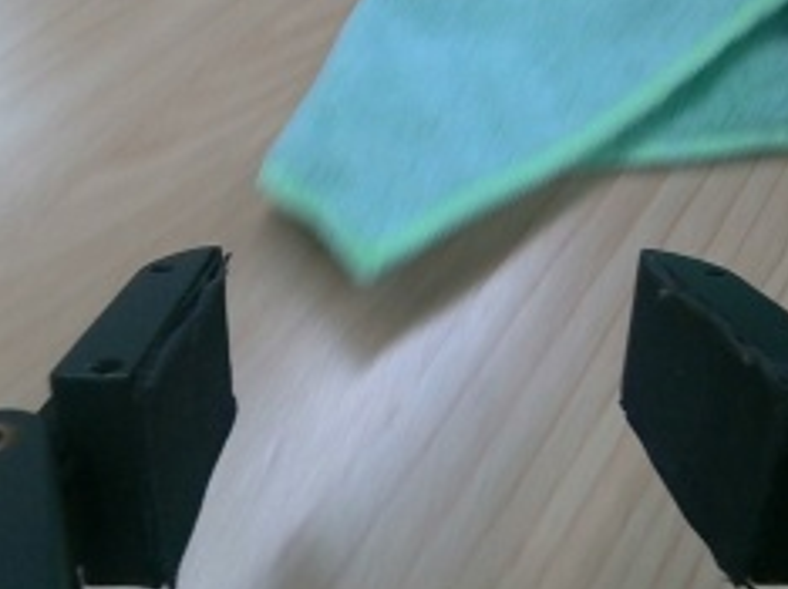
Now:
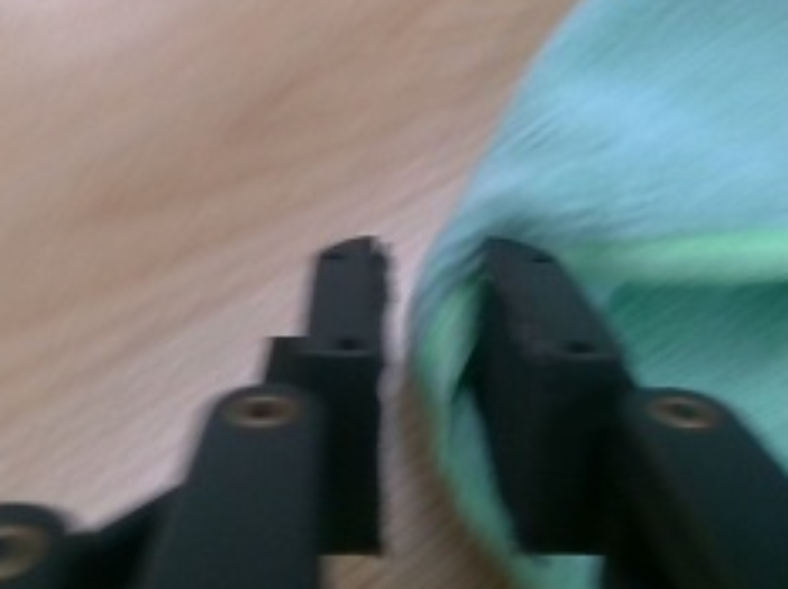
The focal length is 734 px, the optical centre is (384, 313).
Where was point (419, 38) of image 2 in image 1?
[57, 224]
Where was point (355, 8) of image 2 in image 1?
[3, 210]
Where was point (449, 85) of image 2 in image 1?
[82, 257]
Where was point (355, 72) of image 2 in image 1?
[3, 264]
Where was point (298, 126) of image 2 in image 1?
out of view
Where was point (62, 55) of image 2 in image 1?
out of view
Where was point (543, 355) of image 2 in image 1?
on the gripper
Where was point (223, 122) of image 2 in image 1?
out of view
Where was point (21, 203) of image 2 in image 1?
out of view
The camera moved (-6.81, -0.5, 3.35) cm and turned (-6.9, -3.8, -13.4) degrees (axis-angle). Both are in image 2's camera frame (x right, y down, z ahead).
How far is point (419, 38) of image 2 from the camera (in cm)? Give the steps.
Same point in image 1: (57, 224)
Lens distortion: small
Without the rotation = (57, 224) rotated by (6.9, 3.8, 13.4) degrees = (145, 68)
Parallax in x = 145 - 419 = -274 px
Pixels from centre = 145 - 384 = -239 px
Depth = (focal length * move right - pixels from centre * move ahead) / parallax = (734 * (-6.81) - (-239) * 3.35) / (-274) = (-4998.54 - (-800.65)) / (-274) = -4197.89 / (-274) = 15.3 cm
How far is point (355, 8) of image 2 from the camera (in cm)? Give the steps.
Same point in image 1: (3, 210)
Lens distortion: small
Without the rotation = (3, 210) rotated by (6.9, 3.8, 13.4) degrees = (96, 42)
Parallax in x = 96 - 355 = -259 px
Pixels from centre = 96 - 384 = -288 px
Depth = (focal length * move right - pixels from centre * move ahead) / parallax = (734 * (-6.81) - (-288) * 3.35) / (-259) = (-4998.54 - (-964.8)) / (-259) = -4033.74 / (-259) = 15.6 cm
